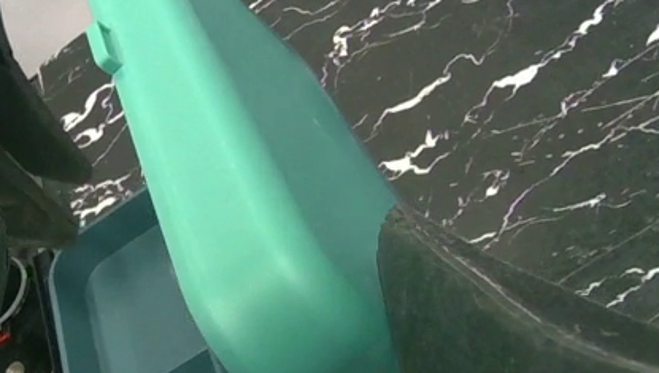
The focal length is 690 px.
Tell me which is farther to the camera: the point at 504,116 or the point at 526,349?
the point at 504,116

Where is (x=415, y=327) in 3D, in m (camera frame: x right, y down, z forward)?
(0.014, 0.025, 0.128)

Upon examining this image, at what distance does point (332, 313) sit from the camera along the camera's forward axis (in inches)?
5.23

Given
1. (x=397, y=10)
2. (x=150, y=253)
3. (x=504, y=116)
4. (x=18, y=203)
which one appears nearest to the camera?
(x=18, y=203)

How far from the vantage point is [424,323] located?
0.405 feet

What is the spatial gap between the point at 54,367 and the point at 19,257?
106 millimetres

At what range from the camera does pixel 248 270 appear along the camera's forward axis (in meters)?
0.134

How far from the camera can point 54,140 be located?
35.8cm

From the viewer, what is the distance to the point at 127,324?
36.9cm

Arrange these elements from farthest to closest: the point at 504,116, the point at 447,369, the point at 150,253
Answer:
1. the point at 504,116
2. the point at 150,253
3. the point at 447,369

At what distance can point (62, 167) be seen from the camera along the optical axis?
1.206 ft

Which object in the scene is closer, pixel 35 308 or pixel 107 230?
pixel 107 230

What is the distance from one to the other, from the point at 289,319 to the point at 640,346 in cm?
6.4

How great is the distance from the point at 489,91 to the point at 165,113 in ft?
1.156

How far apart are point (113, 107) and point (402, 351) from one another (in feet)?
1.821

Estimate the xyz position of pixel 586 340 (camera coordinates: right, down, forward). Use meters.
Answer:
(0.027, 0.017, 0.083)

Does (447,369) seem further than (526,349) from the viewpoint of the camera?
Yes

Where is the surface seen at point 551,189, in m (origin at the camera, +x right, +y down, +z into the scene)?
(0.126, 0.001, 0.433)

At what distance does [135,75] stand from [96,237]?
237mm

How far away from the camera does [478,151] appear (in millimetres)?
463

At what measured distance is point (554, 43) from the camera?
1.577 feet

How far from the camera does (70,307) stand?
0.373 metres

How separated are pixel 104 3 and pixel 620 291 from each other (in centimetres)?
30.9
